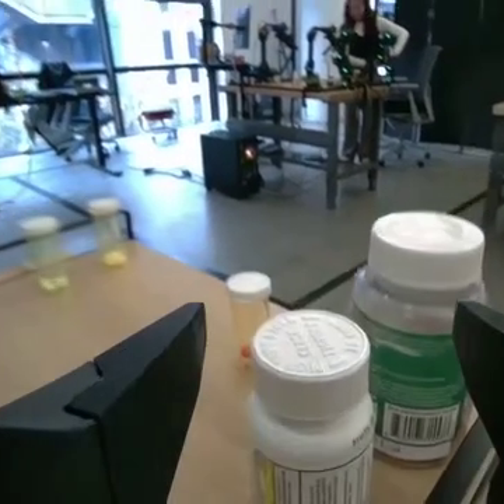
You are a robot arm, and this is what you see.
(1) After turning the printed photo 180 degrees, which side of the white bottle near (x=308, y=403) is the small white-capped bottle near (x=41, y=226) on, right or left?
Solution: right
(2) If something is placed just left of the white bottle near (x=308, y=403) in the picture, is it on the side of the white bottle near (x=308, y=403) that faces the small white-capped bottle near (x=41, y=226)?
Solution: yes
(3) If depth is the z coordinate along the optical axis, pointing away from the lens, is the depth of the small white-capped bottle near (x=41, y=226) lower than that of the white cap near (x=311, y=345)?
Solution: no
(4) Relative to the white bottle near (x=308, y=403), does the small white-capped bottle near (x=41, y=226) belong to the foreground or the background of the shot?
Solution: the background
